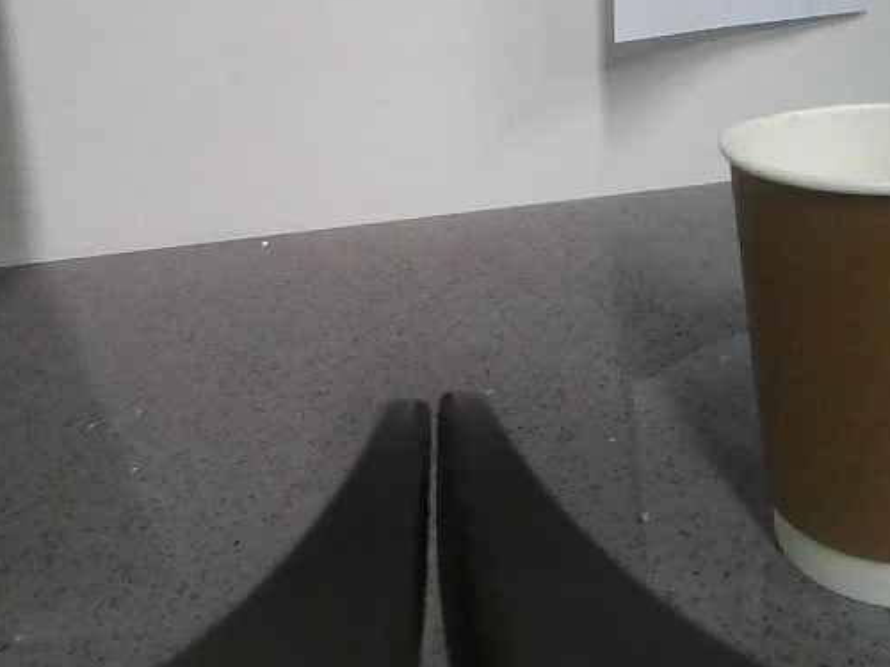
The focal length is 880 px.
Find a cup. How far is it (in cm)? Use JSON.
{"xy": [876, 208], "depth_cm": 20.7}
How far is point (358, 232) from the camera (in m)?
0.626
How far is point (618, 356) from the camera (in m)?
0.411
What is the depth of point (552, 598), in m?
0.071
